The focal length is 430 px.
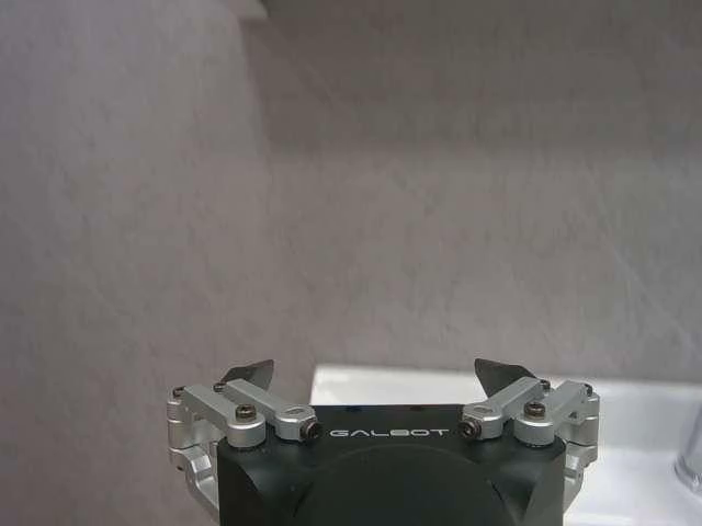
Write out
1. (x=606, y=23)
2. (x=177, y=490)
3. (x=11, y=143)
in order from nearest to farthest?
(x=606, y=23)
(x=11, y=143)
(x=177, y=490)

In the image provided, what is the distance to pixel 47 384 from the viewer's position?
582 millimetres

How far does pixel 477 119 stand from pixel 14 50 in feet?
1.684

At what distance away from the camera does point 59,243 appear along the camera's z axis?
528 mm

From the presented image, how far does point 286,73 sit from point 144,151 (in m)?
0.187

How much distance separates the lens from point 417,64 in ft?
1.432

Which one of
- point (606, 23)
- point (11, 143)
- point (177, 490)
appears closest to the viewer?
point (606, 23)

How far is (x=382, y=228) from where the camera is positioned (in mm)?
484

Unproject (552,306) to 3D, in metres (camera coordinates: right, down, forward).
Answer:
(0.226, 0.041, 0.487)

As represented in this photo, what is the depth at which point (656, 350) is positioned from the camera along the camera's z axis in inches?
19.12

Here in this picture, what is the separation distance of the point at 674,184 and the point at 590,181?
8.3cm

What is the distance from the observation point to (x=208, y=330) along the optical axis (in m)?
0.538

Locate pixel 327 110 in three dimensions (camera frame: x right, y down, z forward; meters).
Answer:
(-0.027, -0.170, 0.457)

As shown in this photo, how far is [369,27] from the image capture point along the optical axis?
43.0cm

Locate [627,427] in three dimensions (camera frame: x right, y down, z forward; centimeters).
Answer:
(30.9, 17.8, 47.9)

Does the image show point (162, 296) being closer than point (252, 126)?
No

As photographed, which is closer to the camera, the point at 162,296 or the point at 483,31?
the point at 483,31

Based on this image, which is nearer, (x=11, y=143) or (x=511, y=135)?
(x=511, y=135)

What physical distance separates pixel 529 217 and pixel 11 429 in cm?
74.1

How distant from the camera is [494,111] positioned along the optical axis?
0.441 metres

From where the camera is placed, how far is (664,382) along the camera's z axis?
1.608 ft

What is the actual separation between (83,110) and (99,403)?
1.248 feet

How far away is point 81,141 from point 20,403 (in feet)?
1.236
